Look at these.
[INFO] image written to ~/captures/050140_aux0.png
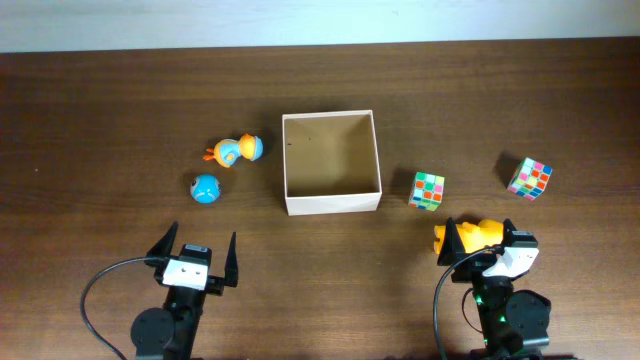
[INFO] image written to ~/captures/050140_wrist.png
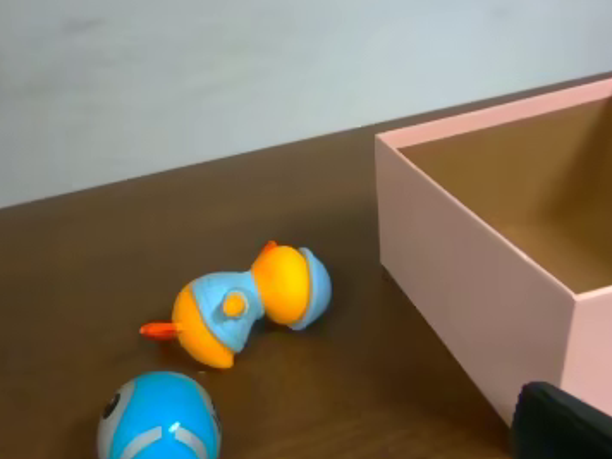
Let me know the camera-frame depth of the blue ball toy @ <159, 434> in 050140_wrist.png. Roughly 245 mm.
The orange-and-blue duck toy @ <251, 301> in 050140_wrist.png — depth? It's 337 mm away.
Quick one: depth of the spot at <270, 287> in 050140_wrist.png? The camera is 348 mm from the spot at <270, 287> in 050140_wrist.png.
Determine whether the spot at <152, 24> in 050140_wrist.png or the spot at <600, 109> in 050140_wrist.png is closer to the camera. The spot at <600, 109> in 050140_wrist.png is nearer.
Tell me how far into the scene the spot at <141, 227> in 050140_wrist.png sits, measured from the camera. Somewhere near 514 mm.
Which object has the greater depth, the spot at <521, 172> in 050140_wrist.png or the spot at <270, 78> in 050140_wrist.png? Probably the spot at <270, 78> in 050140_wrist.png.
